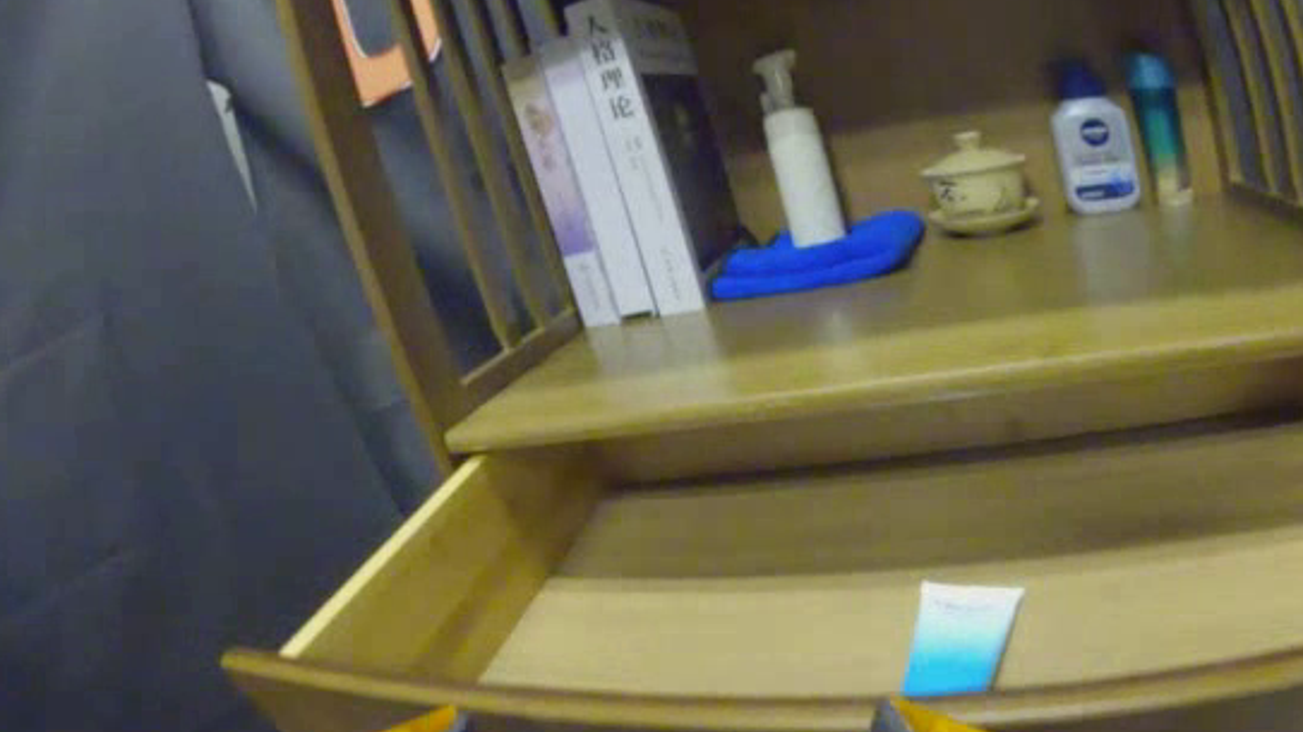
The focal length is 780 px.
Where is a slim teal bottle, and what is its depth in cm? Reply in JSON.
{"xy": [1160, 128], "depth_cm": 48.0}
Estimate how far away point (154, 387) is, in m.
0.94
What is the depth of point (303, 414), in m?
1.16
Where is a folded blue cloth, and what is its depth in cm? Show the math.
Pixel: (817, 255)
Endpoints: (714, 277), (920, 239)
Apparent size = √((920 − 714)² + (277 − 239)²) = 209 px
True size ≈ 15.2 cm
Depth = focal length × true size ÷ apparent size = 780 × 15.2 ÷ 209 = 56.7 cm
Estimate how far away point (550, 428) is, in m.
0.40
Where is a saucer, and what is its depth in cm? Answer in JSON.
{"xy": [980, 183], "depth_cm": 51.1}
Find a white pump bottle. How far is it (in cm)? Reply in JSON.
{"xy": [800, 150], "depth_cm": 56.5}
